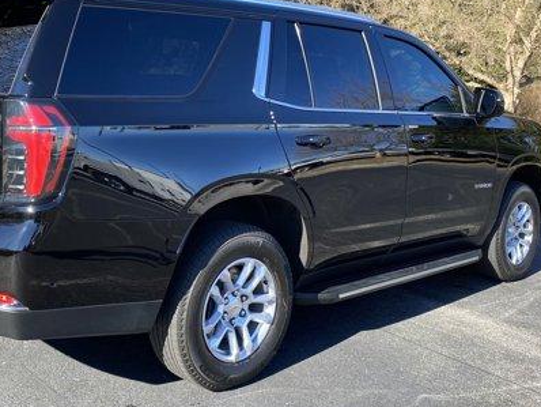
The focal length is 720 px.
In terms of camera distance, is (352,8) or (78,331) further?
(352,8)

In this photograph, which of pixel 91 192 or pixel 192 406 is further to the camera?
pixel 192 406

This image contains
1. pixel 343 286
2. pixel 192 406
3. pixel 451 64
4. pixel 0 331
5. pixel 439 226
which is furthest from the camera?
pixel 451 64

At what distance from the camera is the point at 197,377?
3520mm

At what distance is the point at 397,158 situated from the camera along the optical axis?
4.45 metres

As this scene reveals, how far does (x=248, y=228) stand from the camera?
365cm

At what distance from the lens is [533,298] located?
220 inches

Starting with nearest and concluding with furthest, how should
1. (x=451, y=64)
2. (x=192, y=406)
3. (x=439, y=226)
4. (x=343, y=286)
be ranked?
(x=192, y=406)
(x=343, y=286)
(x=439, y=226)
(x=451, y=64)

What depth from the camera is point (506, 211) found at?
5723 millimetres

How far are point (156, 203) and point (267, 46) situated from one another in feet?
3.83

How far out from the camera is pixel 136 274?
3154mm

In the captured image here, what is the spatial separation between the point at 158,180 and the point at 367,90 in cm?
177

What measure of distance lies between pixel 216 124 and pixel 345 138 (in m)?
0.95

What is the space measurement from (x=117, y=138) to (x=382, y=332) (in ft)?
7.81

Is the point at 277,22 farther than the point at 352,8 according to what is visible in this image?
No

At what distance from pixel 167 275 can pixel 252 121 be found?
900mm

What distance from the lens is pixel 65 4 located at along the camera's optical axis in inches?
119

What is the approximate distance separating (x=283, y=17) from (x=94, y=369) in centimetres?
217

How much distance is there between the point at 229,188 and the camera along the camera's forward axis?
11.3 feet

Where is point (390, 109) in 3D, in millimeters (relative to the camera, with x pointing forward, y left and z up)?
(4543, -750, 590)

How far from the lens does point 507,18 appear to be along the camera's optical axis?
50.4 feet

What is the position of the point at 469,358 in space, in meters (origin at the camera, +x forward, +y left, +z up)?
(4.33, -1.14, -0.89)

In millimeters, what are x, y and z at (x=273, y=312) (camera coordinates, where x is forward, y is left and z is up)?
(3833, -14, -571)
